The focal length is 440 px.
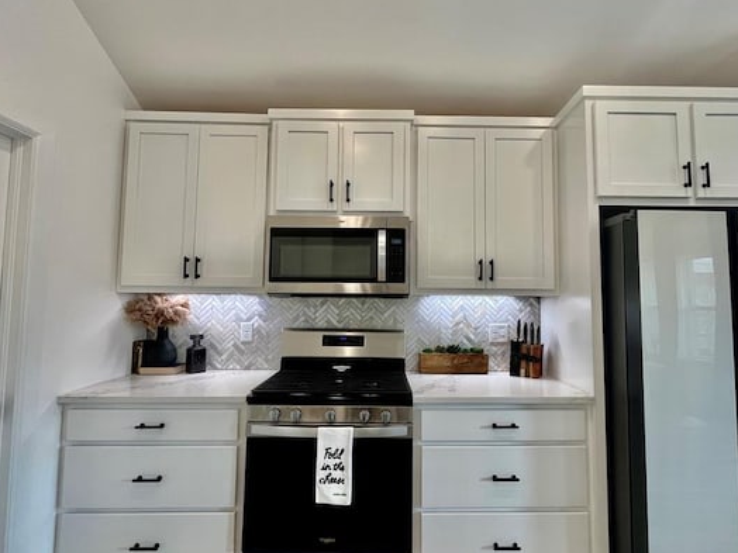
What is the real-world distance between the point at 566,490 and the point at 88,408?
7.22 feet

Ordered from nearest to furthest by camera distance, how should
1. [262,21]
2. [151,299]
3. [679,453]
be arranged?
[679,453]
[262,21]
[151,299]

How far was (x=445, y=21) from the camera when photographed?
2.11m

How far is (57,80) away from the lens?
1.97 meters

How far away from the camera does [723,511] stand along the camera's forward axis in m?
1.67

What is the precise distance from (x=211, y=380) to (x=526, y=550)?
1.76 metres

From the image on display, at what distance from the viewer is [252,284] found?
248 centimetres

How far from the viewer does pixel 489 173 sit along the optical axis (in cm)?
245

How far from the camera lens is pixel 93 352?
88.9 inches

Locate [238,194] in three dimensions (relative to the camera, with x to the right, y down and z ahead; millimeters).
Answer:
(-731, -462, 2509)

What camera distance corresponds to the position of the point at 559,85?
243 centimetres

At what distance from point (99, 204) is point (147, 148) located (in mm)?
425

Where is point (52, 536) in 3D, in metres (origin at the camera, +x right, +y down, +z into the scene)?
(-1.37, 1.13, 1.98)

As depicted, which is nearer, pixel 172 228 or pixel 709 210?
pixel 709 210

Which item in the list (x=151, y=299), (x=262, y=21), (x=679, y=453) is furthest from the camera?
(x=151, y=299)

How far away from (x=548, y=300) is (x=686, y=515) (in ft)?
3.98

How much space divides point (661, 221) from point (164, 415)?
232cm

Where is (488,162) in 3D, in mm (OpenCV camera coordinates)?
(683, -652, 2461)

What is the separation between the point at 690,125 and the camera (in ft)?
6.76

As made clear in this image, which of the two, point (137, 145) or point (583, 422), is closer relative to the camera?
point (583, 422)

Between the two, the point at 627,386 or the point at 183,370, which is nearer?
the point at 627,386

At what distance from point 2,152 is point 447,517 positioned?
2.38 metres

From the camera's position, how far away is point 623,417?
1803 mm
